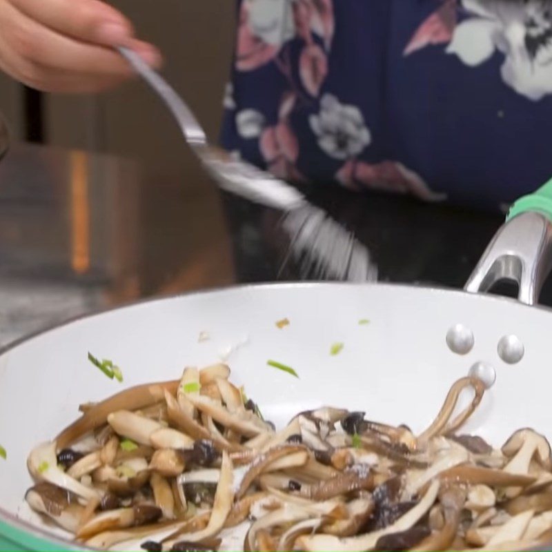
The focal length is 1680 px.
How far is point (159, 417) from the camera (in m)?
0.806
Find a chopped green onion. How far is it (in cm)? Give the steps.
Pixel: (107, 368)
Edge pixels: (88, 355), (122, 378)
Span in the image = √((122 - 88)² + (378 - 355)²) = 41 px
Real span ≈ 2.0 cm
Distance = focal length · real span / span in the image = 1680 · 2.0 / 41 = 82.0 cm
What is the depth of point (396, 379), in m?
0.855
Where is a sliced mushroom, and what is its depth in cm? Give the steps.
Pixel: (113, 406)
Edge pixels: (55, 440), (176, 379)
Span in the image = √((176 - 55)² + (440 - 379)²) = 136 px
Real span ≈ 6.5 cm
Distance = focal length · real span / span in the image = 1680 · 6.5 / 136 = 80.3 cm
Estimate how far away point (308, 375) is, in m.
0.864
